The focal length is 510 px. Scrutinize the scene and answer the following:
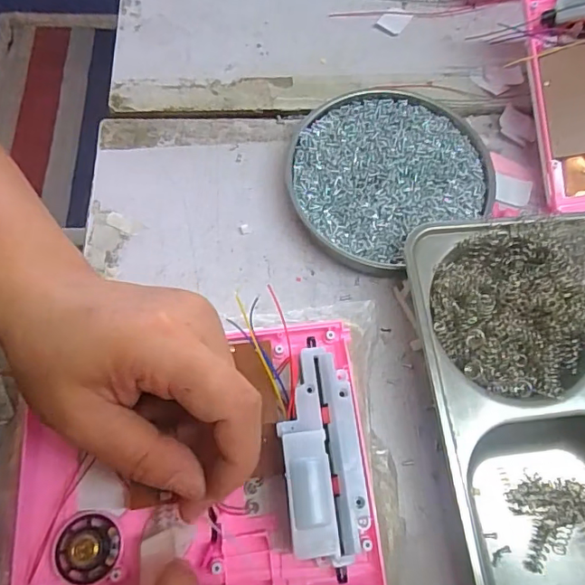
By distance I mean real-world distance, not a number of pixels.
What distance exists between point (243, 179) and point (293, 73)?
9.8cm

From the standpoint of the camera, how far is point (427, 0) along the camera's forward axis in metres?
0.407

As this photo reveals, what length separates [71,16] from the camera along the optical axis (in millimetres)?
1199

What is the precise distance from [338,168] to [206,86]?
120 millimetres

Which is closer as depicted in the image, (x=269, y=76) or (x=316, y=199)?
(x=316, y=199)

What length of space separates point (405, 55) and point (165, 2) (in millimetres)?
198

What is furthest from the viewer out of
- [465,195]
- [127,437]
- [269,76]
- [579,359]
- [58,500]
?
[269,76]

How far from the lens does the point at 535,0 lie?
1.078 feet

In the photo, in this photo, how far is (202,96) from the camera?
1.210ft

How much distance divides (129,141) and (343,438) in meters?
0.256

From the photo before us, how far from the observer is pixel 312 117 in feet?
1.131

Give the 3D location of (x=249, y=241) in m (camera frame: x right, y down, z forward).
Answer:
(-0.029, -0.034, 0.338)

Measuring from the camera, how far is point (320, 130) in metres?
0.341

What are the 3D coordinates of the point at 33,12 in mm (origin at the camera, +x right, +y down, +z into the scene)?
(-611, -663, 1196)

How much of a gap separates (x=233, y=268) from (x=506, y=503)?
0.694 ft

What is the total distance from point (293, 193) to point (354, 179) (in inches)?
1.74

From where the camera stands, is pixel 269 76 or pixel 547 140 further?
pixel 269 76

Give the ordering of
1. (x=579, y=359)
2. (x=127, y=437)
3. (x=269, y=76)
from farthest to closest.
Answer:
(x=269, y=76) > (x=579, y=359) > (x=127, y=437)

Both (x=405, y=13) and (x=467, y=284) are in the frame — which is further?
(x=405, y=13)

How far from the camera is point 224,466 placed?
0.198m

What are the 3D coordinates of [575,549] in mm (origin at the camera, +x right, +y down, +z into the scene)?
(153, 138, 272)

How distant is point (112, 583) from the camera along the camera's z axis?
0.242 meters

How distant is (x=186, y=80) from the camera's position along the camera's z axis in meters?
0.373
